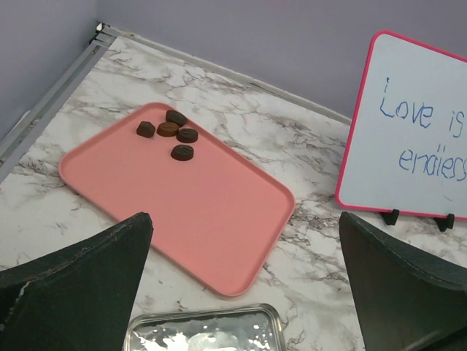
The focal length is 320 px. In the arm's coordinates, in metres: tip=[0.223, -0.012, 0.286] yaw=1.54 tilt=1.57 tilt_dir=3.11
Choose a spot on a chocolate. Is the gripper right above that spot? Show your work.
Chocolate: at (182, 153)
Where the gripper would land: (161, 346)
Offset right in the picture ~ -0.019 m, ignoring height (the point only appears right of the landing spot because of the viewpoint)
Offset up in the picture ~ 0.273 m
Picture right, in the arm's axes = (cos(yaw), sin(yaw)) = (cos(1.54), sin(1.54)) = (0.031, 1.000)
Picture up, in the arm's axes = (-sin(yaw), cos(yaw)) = (-1.000, 0.031)
Move = offset right * picture right + offset up * picture up = -0.019 * (0.031, 1.000) + 0.273 * (-1.000, 0.031) = (-0.274, -0.011) m
Target = tip + move = (0.223, -0.012) + (-0.274, -0.011) = (-0.051, -0.023) m
Length of the move = sqrt((-0.274)**2 + (-0.011)**2) = 0.274 m
Lined up (within 0.02 m)? 0.274 >= 0.02, so no
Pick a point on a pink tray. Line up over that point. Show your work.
Pink tray: at (219, 206)
Where the gripper would land: (161, 346)
Offset right in the picture ~ 0.050 m
Offset up in the picture ~ 0.196 m
Picture right, in the arm's axes = (cos(yaw), sin(yaw)) = (cos(1.54), sin(1.54)) = (0.031, 1.000)
Picture up, in the arm's axes = (-sin(yaw), cos(yaw)) = (-1.000, 0.031)
Move = offset right * picture right + offset up * picture up = 0.050 * (0.031, 1.000) + 0.196 * (-1.000, 0.031) = (-0.194, 0.056) m
Target = tip + move = (0.223, -0.012) + (-0.194, 0.056) = (0.029, 0.044) m
Length of the move = sqrt((-0.194)**2 + 0.056**2) = 0.202 m
Lined up to begin with (within 0.02 m)? 0.202 >= 0.02, so no
